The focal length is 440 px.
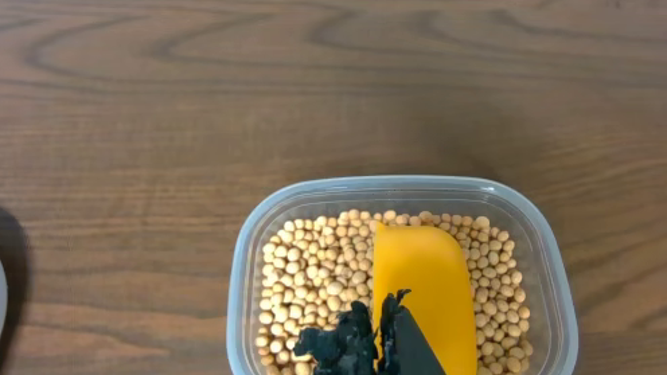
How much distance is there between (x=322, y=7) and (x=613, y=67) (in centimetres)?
26.3

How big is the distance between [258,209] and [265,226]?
0.01m

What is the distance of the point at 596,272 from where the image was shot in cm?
27.5

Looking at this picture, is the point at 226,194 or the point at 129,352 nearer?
the point at 129,352

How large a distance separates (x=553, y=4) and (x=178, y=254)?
39.3 cm

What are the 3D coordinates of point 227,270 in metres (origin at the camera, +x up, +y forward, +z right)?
(-0.054, 0.287, -0.067)

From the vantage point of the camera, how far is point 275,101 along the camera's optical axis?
1.151 ft

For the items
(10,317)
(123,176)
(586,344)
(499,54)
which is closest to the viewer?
(586,344)

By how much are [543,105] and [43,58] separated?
0.42m

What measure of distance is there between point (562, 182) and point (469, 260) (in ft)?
0.42

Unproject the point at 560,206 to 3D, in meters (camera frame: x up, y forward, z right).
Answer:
(-0.013, 0.299, 0.161)

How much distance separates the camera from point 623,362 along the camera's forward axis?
0.25 m

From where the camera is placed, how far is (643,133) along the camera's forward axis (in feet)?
1.07

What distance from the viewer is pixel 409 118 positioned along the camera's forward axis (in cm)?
33.9

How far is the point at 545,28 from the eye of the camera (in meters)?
0.38

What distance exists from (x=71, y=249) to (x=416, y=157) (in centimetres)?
24.3

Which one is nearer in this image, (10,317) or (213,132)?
(10,317)

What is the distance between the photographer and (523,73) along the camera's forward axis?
358mm

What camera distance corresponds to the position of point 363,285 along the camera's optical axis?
0.23m

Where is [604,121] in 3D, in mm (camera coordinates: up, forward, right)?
(53, 332, 216)

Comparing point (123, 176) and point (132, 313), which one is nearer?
point (132, 313)

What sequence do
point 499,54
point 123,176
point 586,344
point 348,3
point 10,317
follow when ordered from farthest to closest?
point 348,3 > point 499,54 > point 123,176 > point 10,317 > point 586,344

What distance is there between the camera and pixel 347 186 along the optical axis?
233 mm
